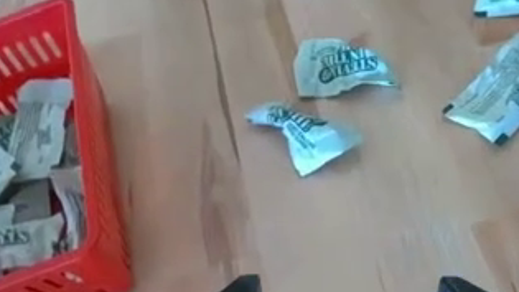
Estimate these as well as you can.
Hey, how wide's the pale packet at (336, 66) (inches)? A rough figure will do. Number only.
1
